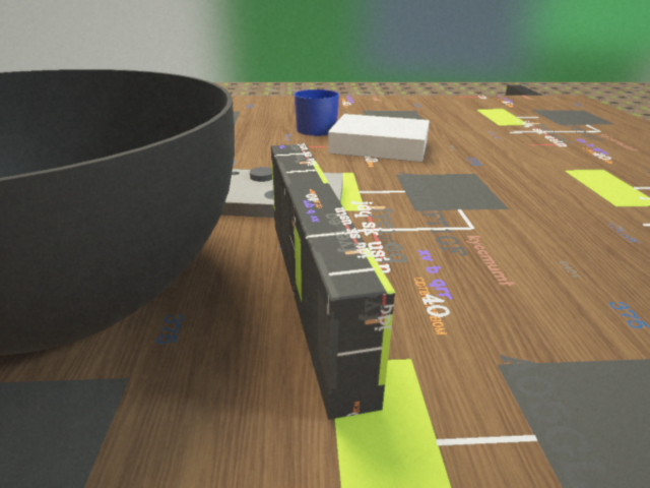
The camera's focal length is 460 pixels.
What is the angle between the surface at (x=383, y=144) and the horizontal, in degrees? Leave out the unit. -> 90
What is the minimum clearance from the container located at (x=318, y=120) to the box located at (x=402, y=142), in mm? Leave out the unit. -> 12
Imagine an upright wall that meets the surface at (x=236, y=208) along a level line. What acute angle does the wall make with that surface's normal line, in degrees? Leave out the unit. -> 90
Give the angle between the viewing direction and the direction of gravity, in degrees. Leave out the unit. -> 60
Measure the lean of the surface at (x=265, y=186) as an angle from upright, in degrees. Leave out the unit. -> 87
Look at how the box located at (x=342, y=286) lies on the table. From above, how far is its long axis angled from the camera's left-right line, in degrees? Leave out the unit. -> 77
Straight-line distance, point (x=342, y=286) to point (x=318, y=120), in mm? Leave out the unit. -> 463
